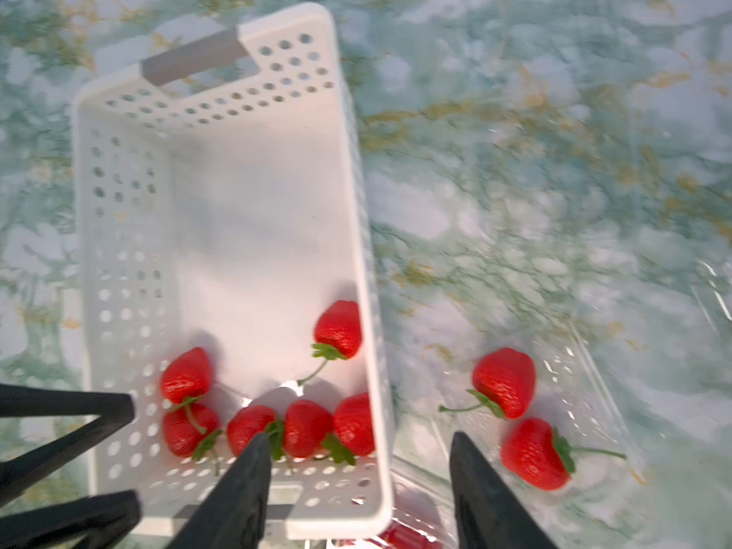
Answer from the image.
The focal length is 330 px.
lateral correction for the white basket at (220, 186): 0.120 metres left
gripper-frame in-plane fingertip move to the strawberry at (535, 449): 0.118 metres right and 0.103 metres down
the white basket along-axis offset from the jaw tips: 0.238 metres
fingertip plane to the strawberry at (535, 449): 0.076 metres
